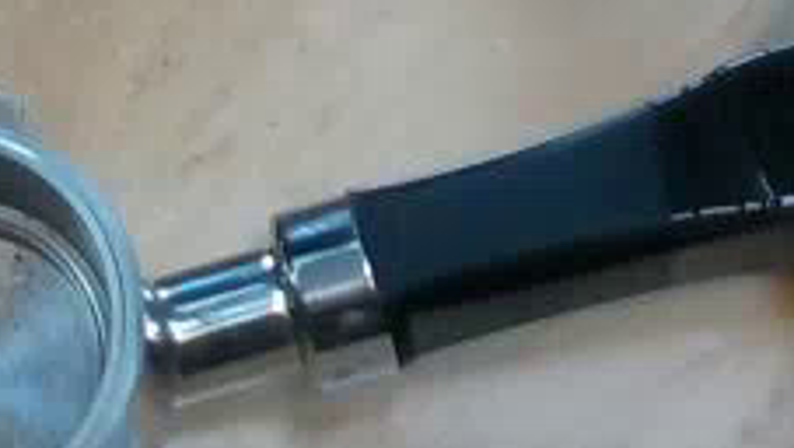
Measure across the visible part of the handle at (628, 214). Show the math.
True size ~ 2.4 cm
Edge pixels: (599, 129), (653, 288)
Size in pixels = sqrt((653 - 599)**2 + (288 - 129)**2) = 168 px
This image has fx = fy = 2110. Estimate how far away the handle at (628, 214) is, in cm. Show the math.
Distance = focal length * true size / size in pixels = 2110 * 2.4 / 168 = 30.1 cm
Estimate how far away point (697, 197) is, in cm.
28.8
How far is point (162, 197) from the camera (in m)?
0.32
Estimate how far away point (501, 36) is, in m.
0.34
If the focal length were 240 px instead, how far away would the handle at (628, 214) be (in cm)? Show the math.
Distance = focal length * true size / size in pixels = 240 * 2.4 / 168 = 3.4 cm
